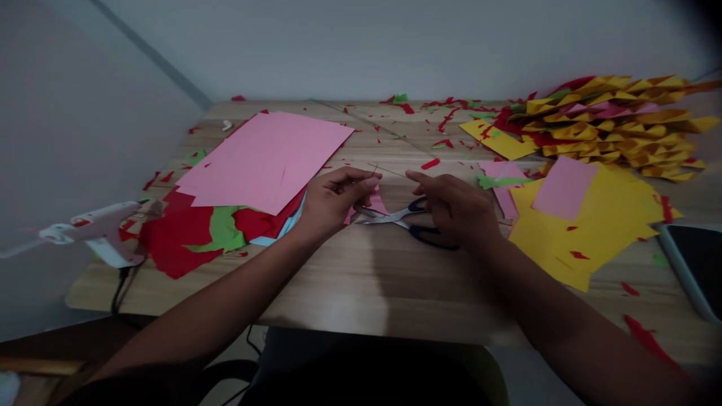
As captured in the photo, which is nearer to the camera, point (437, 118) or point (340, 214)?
point (340, 214)

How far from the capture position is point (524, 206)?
11.40 inches

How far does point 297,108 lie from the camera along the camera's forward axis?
43.3 centimetres

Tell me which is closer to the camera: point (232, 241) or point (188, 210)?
point (232, 241)

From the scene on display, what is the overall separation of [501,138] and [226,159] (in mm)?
562

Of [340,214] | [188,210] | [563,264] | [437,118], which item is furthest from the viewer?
[437,118]

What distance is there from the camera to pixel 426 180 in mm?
185

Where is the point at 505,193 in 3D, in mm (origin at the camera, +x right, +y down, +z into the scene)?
(246, -18, 301)

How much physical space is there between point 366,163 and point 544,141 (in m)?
0.345

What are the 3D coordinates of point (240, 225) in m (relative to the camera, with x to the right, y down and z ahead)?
(-0.196, 0.054, 0.288)

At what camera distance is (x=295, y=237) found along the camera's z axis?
0.194 m

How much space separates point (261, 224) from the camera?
0.283m

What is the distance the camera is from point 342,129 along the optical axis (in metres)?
0.389

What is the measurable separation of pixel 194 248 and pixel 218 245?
3.3 centimetres

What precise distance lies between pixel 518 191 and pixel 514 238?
0.355 feet

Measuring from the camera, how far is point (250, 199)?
0.305 m

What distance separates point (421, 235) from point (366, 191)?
0.446 feet

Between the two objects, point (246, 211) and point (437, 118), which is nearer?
point (246, 211)

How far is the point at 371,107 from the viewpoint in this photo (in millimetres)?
421

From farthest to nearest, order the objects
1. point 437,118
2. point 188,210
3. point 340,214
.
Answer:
point 437,118 > point 188,210 > point 340,214

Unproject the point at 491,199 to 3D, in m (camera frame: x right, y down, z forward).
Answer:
(0.138, -0.002, 0.186)

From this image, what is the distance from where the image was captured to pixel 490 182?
0.307 metres

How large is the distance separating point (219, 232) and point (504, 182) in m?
0.488
